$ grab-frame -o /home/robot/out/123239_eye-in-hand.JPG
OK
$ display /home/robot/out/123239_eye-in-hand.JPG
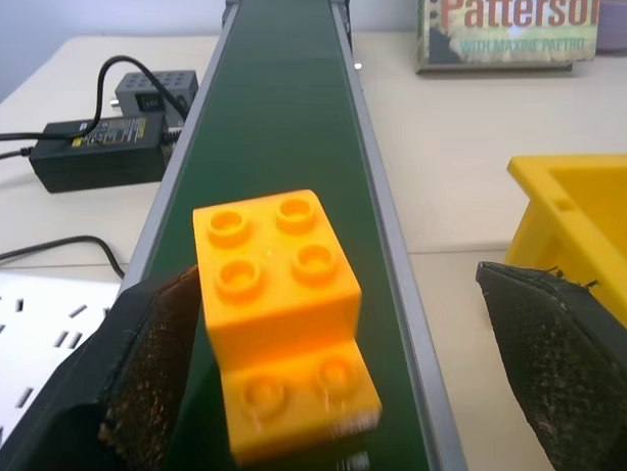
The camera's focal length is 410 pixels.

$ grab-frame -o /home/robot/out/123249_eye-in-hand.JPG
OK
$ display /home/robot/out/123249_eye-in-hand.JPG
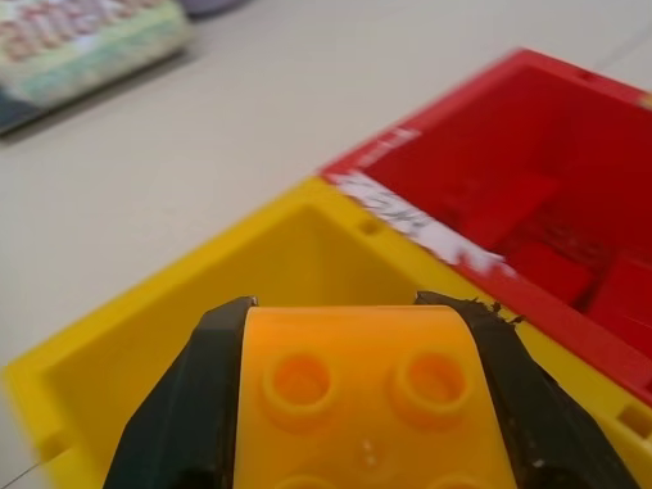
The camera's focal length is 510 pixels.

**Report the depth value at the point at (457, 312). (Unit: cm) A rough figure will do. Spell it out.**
Nine centimetres

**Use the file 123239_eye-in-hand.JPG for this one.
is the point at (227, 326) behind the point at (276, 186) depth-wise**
No

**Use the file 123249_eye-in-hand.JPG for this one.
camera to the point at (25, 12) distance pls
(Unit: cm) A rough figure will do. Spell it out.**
Thirty-five centimetres

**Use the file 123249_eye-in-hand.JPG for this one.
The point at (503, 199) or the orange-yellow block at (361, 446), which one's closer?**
The orange-yellow block at (361, 446)

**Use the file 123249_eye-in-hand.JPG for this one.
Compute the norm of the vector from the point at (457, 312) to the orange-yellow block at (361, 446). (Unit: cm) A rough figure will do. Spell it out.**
Three centimetres

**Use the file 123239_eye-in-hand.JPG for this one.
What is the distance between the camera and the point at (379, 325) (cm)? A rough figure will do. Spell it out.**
Twelve centimetres

